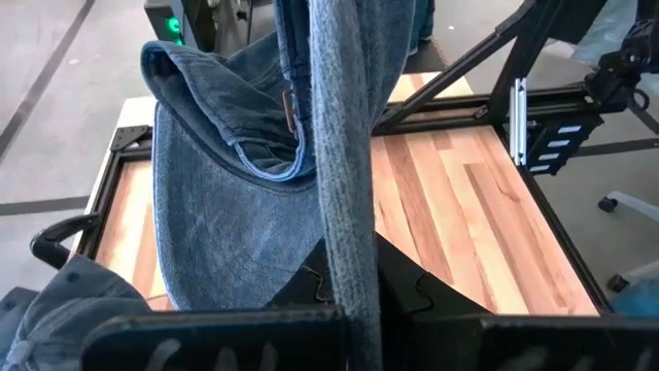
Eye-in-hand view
[request] Estimate the distance from the camera to the point at <571, 173>. Use mm. A rough figure will do. Format: JSON
[reply] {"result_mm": 1664}
[request] What's the range from the camera to the point at <630, 51>? Use mm. A rough figure will do. Format: JSON
[reply] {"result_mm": 599}
[request] Find the distance between the point at <571, 173> and the point at <630, 51>. Use mm. A rough figure will do. Format: JSON
[reply] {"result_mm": 1270}
[request] What's the range from the camera to the point at <385, 293>? Use mm. A rough figure will do. Format: JSON
[reply] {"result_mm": 72}
[request] I'd like the distance from the camera to the point at <54, 242>. Use mm. A rough figure will do. Format: JSON
[reply] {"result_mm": 490}
[request] what is distance of the point at <32, 212> to the camera
Use mm. A rough figure will do. Format: JSON
[reply] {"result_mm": 1519}
[request] Is the point at <541, 119> farther from the camera than the point at <90, 180>? Format: JSON
[reply] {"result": false}
